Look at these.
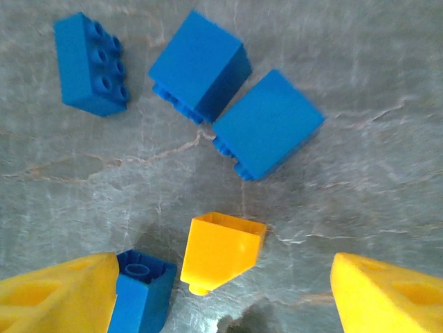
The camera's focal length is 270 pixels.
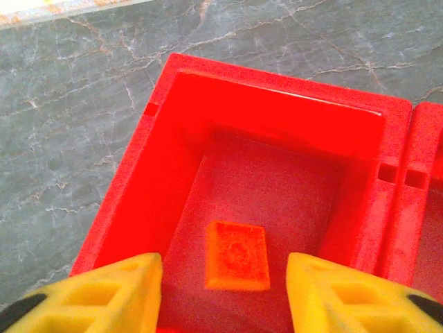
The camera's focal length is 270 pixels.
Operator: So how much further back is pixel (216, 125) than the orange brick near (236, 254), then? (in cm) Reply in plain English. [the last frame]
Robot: Close to 5 cm.
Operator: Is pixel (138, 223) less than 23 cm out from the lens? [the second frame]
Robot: Yes.
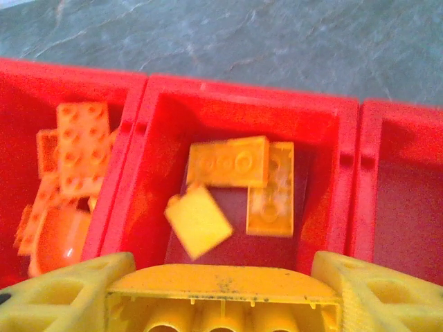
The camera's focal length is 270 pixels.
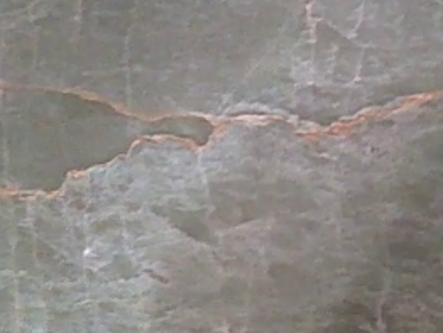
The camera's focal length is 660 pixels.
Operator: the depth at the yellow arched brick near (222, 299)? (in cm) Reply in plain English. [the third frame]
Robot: Estimated at 6 cm.
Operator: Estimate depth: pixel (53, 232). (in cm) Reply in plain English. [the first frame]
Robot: 18 cm, roughly.
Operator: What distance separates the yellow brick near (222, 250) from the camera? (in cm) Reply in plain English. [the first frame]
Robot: The yellow brick near (222, 250) sits about 12 cm away.
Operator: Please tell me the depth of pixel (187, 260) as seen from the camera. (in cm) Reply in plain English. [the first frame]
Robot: That's 12 cm.
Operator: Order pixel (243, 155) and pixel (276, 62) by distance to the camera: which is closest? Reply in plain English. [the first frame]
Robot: That's pixel (243, 155).
